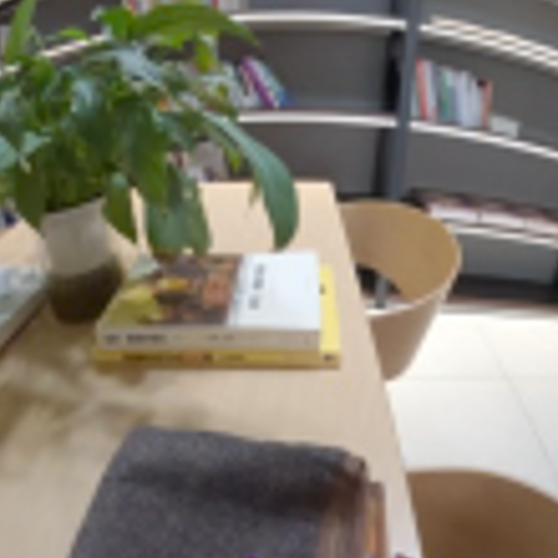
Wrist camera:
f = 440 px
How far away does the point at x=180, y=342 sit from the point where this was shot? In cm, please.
around 38.5 cm

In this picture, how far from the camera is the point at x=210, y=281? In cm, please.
around 45.0 cm

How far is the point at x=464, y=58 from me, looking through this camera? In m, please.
around 1.666 m

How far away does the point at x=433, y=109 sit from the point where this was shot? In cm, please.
around 163.9 cm

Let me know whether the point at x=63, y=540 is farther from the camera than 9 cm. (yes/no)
yes

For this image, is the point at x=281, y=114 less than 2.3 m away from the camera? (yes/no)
yes

